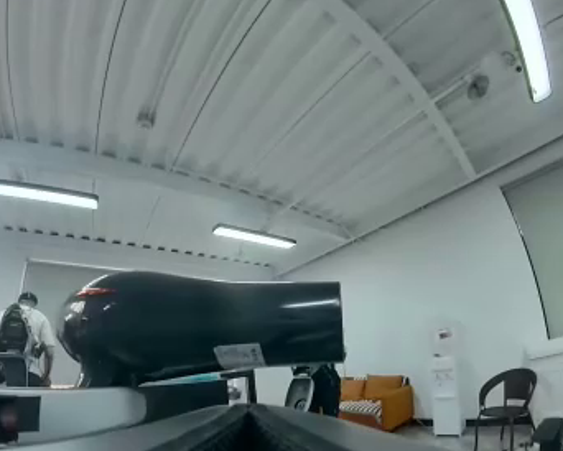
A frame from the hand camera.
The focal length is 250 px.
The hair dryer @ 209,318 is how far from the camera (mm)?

That's 138 mm.

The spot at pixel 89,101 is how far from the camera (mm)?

That's 1511 mm.

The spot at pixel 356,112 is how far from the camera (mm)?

That's 2078 mm.

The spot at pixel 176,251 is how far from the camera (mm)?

That's 4018 mm.

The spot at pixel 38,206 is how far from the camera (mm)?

That's 2266 mm.

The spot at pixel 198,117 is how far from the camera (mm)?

That's 1903 mm.

